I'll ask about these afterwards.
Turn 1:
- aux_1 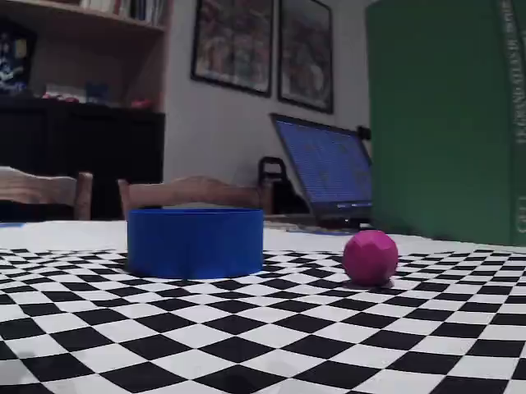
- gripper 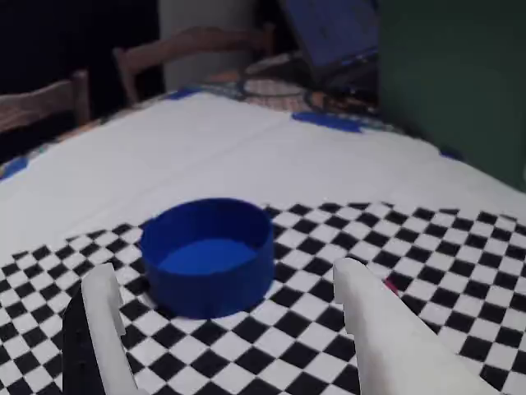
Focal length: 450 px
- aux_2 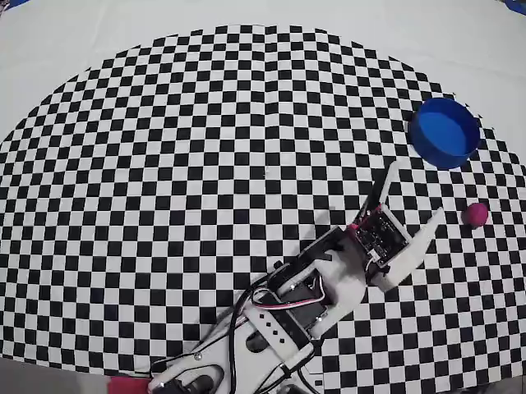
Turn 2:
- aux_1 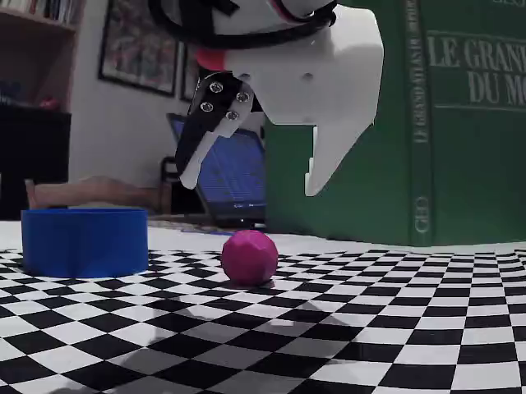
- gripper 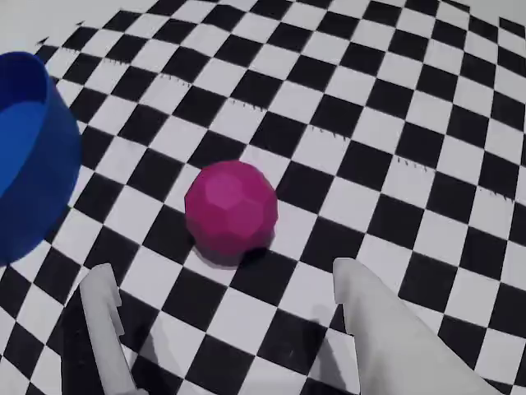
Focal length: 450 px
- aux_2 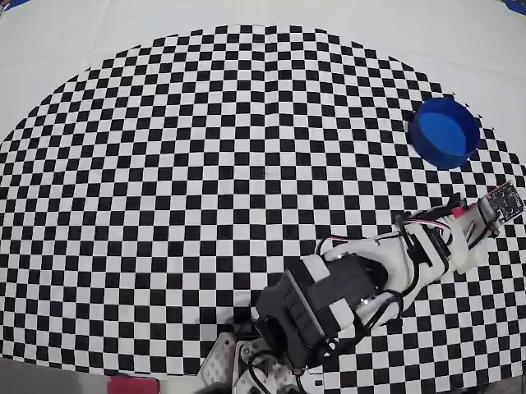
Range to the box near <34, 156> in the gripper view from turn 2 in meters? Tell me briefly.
Approximately 0.148 meters.
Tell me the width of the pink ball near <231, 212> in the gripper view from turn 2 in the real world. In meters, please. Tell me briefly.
That'd be about 0.033 meters.
